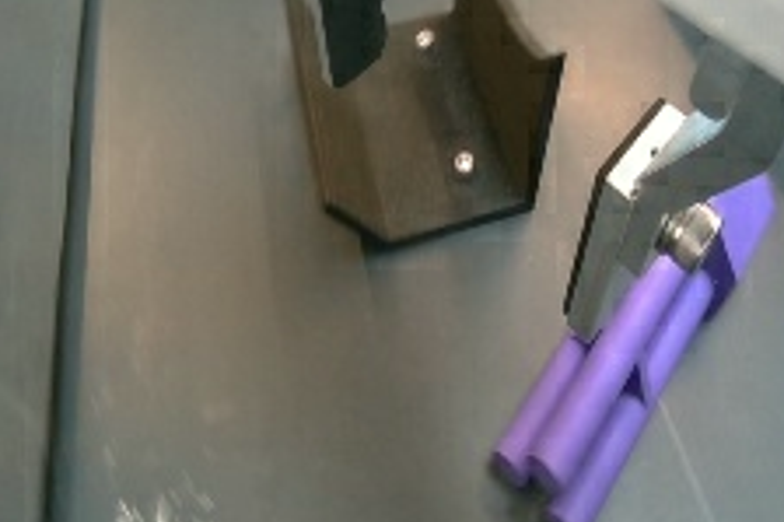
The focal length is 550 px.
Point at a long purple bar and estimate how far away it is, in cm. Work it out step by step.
Location: (575, 422)
Opposite edges: (585, 362), (624, 384)
Size in pixels = sqrt((624 - 585)**2 + (384 - 362)**2) = 45 px
Actual size ~ 1.6 cm
Depth = focal length * actual size / size in pixels = 550 * 1.6 / 45 = 19.6 cm
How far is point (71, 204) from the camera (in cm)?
27.5
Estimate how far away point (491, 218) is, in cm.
27.6
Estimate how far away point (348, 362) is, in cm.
24.2
